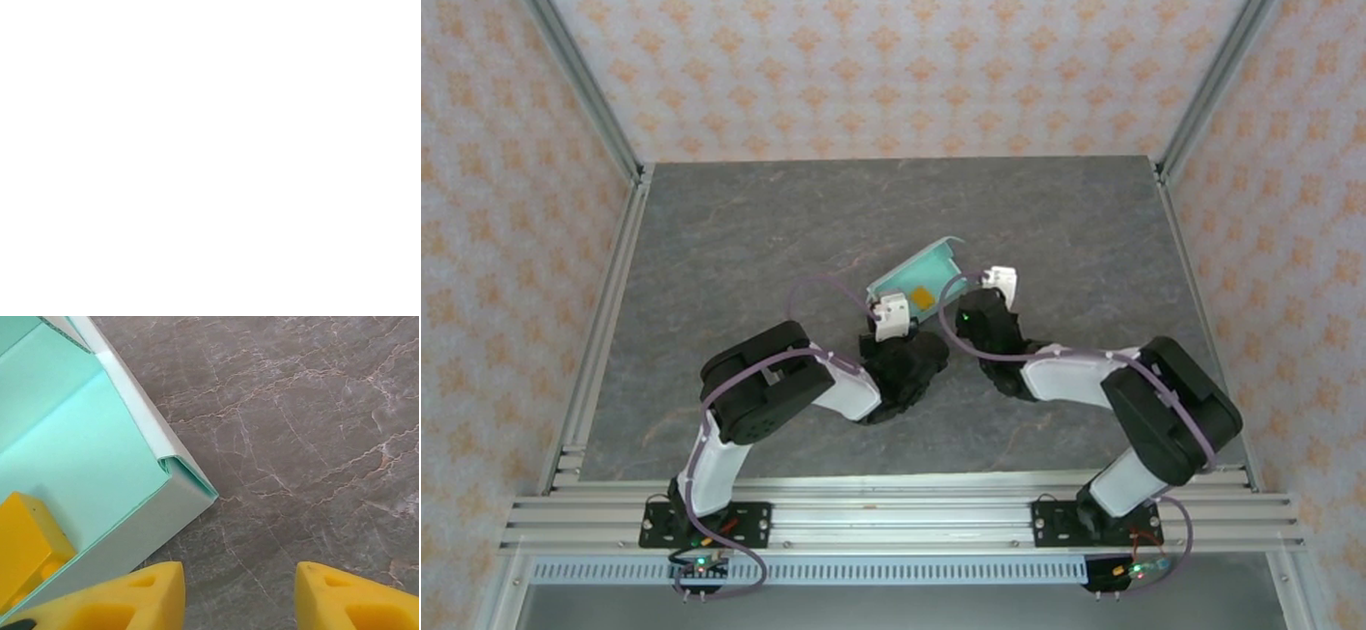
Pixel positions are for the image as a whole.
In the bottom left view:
Should the end effector go left or right so it's aligned with the block located at column 17, row 549?
Answer:
Left
60 mm forward along the gripper axis — would that still leave it short of the block located at column 17, row 549? Write 1 for yes and 0 for no.
Answer:
0
